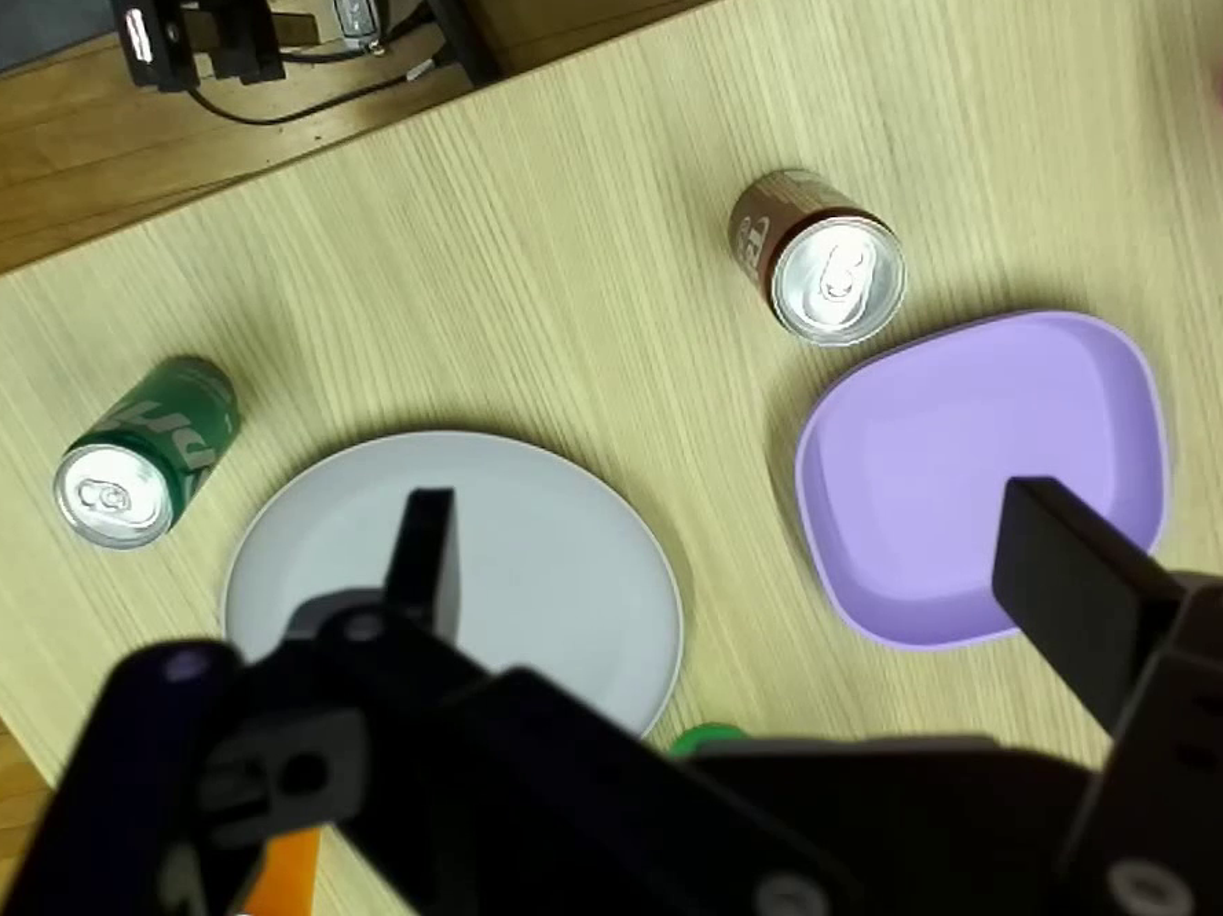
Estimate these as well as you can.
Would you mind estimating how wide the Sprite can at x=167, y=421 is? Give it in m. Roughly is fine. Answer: About 0.06 metres
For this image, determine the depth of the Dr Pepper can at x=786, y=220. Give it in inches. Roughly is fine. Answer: About 17 inches
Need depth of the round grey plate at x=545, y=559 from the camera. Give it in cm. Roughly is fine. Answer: About 58 centimetres
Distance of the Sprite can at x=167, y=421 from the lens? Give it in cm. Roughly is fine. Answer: About 48 centimetres
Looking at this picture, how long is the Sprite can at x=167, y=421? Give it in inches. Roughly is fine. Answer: About 4 inches
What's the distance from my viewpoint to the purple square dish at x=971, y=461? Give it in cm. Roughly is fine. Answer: About 55 centimetres
